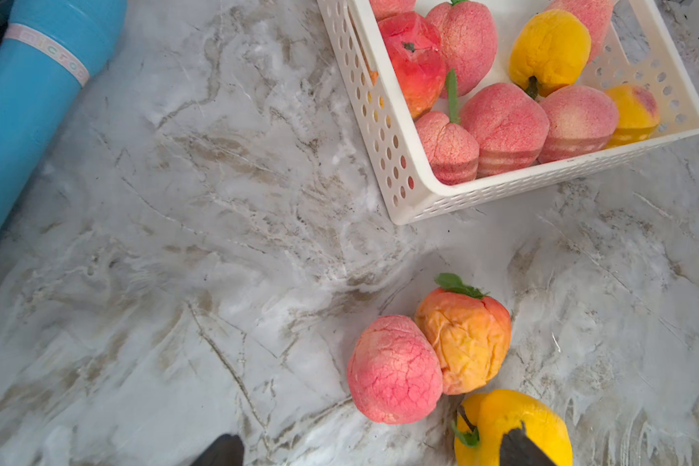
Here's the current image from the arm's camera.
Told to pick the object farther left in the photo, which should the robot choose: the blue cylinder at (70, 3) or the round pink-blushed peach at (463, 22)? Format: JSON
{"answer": "the blue cylinder"}
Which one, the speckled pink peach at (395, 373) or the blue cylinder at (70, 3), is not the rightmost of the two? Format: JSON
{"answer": "the blue cylinder"}
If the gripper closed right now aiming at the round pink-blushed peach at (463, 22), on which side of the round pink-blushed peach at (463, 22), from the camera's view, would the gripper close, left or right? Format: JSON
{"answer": "left"}
